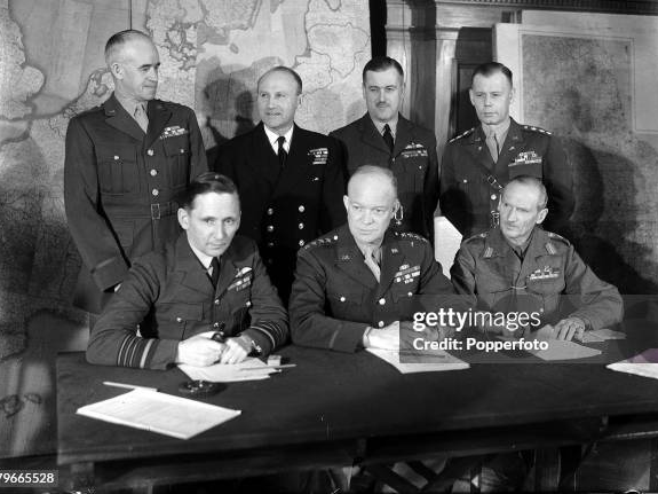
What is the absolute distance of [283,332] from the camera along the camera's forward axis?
2.80 meters

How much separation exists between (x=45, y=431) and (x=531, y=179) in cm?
285

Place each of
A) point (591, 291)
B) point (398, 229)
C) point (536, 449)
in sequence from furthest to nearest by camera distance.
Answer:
point (398, 229) > point (591, 291) > point (536, 449)

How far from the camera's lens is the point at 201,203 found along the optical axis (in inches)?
107

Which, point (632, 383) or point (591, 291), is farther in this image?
point (591, 291)

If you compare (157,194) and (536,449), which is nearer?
(536,449)

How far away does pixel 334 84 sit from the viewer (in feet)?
14.6

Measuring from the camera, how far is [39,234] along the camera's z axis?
409 centimetres

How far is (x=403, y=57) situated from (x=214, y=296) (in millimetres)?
2549

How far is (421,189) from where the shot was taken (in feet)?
12.9

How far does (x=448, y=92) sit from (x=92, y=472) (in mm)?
3555

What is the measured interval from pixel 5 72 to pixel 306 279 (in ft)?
7.05

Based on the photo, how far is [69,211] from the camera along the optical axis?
3188 millimetres

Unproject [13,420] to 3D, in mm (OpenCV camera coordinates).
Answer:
(-1672, 915, 4094)

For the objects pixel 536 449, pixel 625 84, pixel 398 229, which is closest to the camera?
pixel 536 449

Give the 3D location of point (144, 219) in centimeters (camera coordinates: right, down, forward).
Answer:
(-79, -12, 332)

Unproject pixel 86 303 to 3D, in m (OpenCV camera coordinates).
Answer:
(-1.05, 0.24, 3.35)

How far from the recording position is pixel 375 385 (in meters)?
2.32

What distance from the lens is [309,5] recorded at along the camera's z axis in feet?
14.6

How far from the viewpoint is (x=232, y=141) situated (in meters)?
3.61

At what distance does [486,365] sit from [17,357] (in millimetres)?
2654

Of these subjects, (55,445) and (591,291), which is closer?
(591,291)

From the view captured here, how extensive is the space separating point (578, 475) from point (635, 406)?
60cm
